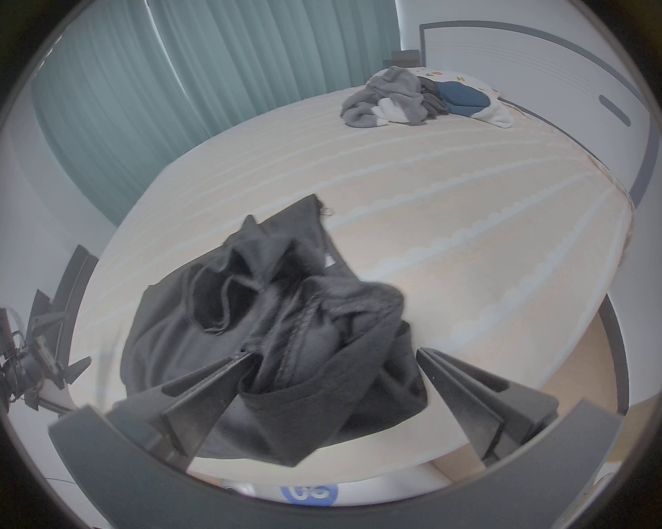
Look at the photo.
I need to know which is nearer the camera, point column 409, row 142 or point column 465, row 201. point column 465, row 201
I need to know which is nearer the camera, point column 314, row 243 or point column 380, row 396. point column 380, row 396
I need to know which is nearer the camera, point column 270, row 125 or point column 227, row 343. point column 227, row 343
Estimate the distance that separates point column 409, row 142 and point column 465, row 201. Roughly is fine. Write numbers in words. eighteen centimetres
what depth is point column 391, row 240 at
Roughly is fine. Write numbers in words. sixteen centimetres
